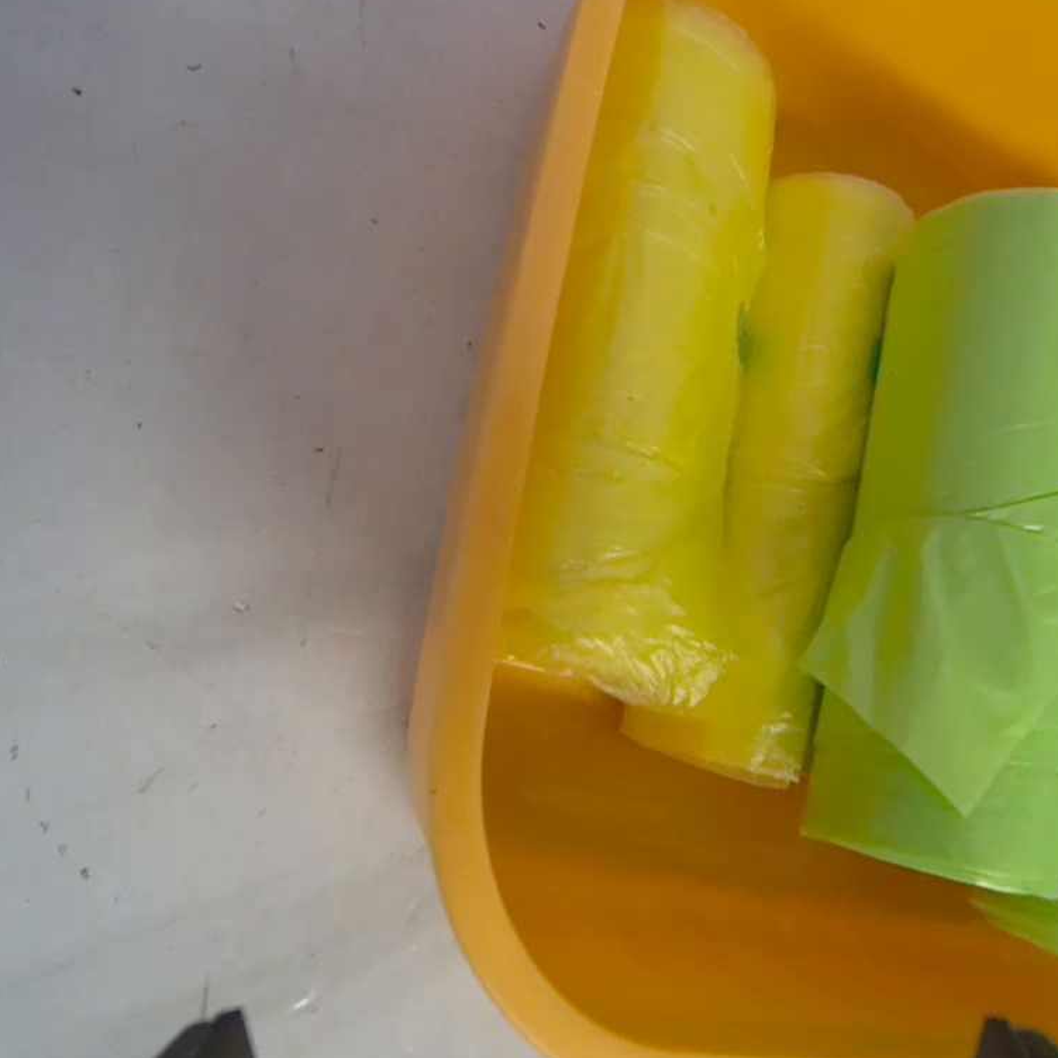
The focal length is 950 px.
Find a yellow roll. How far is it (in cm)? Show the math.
Pixel: (836, 221)
Opposite edges: (707, 766), (867, 181)
Apparent size = √((867 − 707)² + (766 − 181)²) = 606 px
Actual size ≈ 13.0 cm
Distance from the camera = focal length × actual size / apparent size = 950 × 13.0 / 606 = 20.4 cm
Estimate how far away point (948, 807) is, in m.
0.164
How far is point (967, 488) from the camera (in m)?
0.178
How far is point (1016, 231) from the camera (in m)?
0.189
